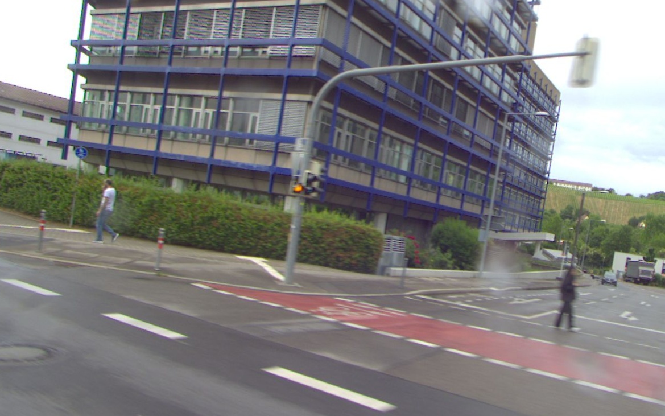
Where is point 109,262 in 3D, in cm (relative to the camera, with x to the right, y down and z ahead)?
(-493, 120, 1341)

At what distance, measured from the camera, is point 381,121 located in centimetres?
2658

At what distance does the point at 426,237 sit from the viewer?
98.6 ft

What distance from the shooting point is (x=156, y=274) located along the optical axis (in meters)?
12.8

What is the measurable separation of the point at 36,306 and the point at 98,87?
2627 cm

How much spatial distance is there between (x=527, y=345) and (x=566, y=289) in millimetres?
3707

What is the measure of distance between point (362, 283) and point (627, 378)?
31.6 ft

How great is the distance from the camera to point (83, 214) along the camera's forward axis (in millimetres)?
22439

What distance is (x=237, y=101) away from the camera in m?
26.6

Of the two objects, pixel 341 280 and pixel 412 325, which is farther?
pixel 341 280

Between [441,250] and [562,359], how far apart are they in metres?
21.0

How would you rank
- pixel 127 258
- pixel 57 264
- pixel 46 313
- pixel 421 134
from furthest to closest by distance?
1. pixel 421 134
2. pixel 127 258
3. pixel 57 264
4. pixel 46 313

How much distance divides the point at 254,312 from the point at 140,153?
2062 centimetres

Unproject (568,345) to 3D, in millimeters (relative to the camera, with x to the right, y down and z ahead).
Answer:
(4723, 2648, 10633)

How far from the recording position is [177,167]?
91.9ft

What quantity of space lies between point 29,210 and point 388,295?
16502 mm

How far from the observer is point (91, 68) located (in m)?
31.1

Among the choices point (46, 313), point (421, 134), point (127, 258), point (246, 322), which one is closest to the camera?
point (46, 313)

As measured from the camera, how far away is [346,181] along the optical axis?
972 inches

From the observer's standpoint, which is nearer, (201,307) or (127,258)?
(201,307)

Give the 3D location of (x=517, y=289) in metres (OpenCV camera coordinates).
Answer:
(9.21, 3.89, 26.76)

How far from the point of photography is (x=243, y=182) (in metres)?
25.6

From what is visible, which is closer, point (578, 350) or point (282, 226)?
point (578, 350)
